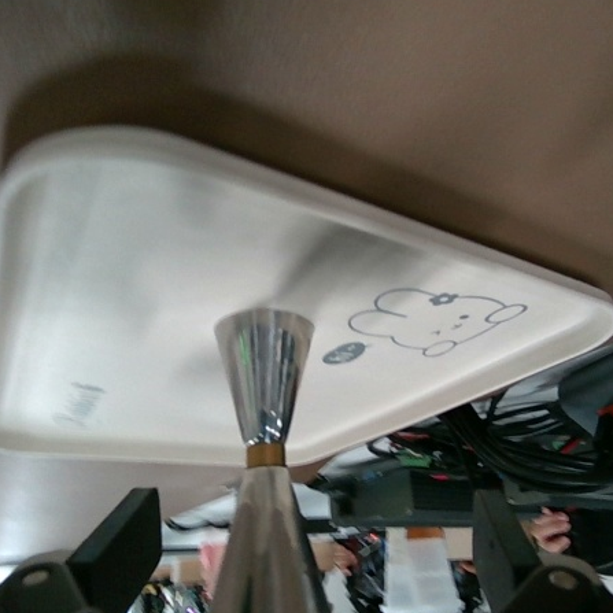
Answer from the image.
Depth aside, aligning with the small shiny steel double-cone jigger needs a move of 0.5 inches left and 0.5 inches down.
